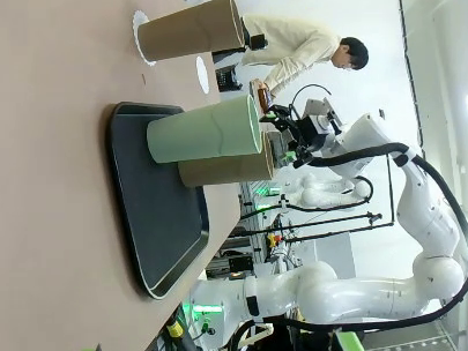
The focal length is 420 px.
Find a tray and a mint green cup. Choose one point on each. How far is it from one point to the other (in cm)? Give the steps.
Tray: at (164, 252), depth ≈ 61.0 cm
Mint green cup: at (202, 135), depth ≈ 56.3 cm
Offset across the image ≈ 17.4 cm
Depth offset = 61.0 − 56.3 = 4.7 cm
Total distance = √(offset across the image² + depth offset²) = √(17.4² + 4.7²) = 18.0 cm
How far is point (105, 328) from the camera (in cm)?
41.1
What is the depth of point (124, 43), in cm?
59.0
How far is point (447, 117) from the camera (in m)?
3.928
